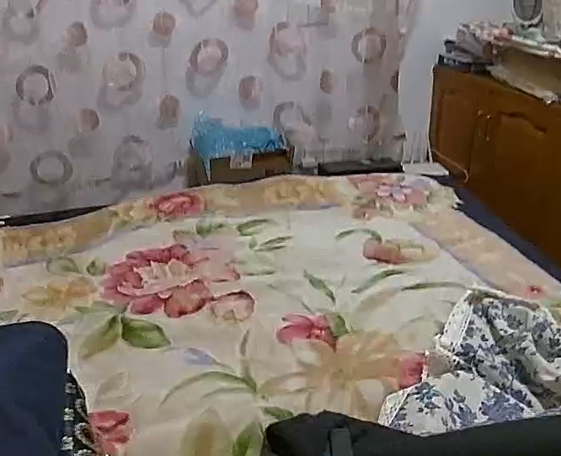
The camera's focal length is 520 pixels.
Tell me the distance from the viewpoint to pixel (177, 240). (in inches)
Looks like 42 inches.
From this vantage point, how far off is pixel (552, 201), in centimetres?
It's roughly 153 centimetres from the lens.
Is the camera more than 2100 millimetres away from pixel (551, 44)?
no
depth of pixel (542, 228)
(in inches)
About 63 inches.
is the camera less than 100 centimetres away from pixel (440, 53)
no
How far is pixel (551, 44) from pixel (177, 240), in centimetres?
I'd say 129 centimetres.
